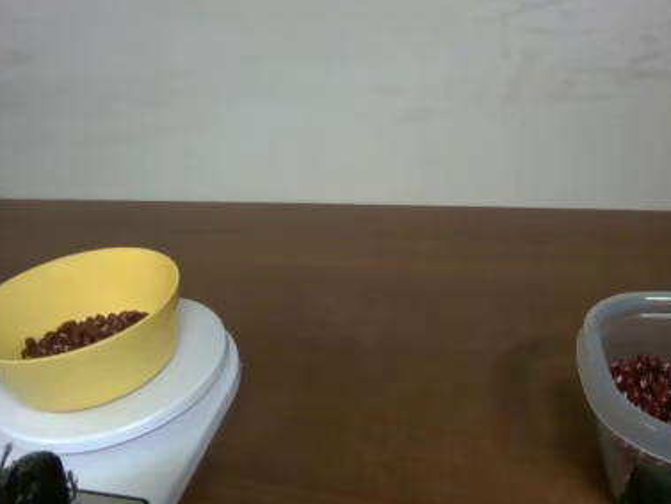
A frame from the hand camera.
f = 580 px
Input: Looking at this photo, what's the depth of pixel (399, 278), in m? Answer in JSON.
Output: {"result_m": 0.494}
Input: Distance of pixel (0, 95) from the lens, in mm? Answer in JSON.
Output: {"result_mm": 689}
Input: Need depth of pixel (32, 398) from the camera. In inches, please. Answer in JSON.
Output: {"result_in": 11.9}
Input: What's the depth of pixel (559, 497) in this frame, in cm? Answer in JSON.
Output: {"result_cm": 28.3}
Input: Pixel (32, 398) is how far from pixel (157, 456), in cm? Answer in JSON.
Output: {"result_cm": 7.3}
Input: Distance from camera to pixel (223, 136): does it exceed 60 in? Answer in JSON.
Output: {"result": false}
